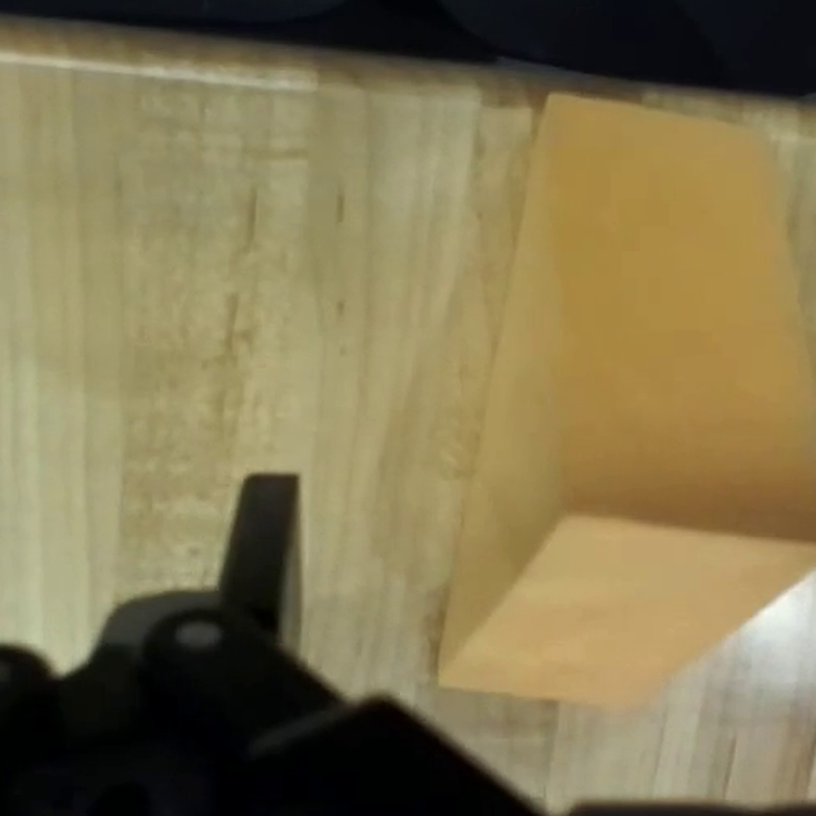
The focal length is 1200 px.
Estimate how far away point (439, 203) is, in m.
0.190
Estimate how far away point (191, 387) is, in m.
0.193
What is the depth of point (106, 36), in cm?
18.2
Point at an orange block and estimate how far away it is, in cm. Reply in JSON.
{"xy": [643, 527], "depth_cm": 15.1}
